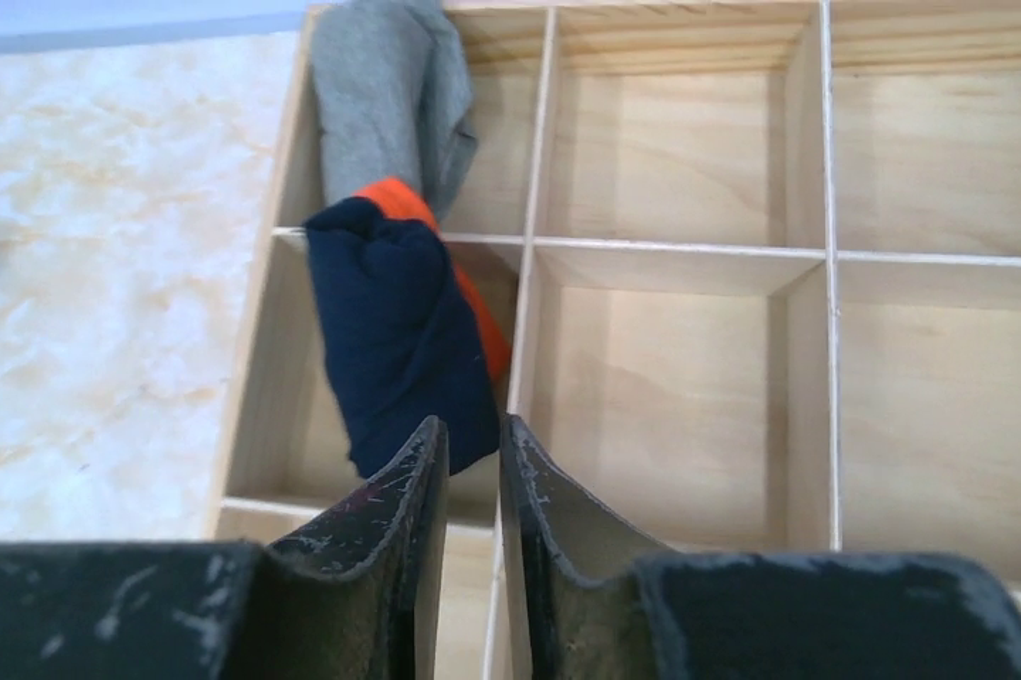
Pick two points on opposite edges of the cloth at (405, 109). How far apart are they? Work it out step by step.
Real size ≈ 6.6 cm
Edges: (319, 117), (470, 104)
Size in the image = √((470 - 319)² + (117 - 104)²) = 152 px
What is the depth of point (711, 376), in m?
0.259
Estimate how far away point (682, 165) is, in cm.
28.2
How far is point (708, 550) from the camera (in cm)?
23.7
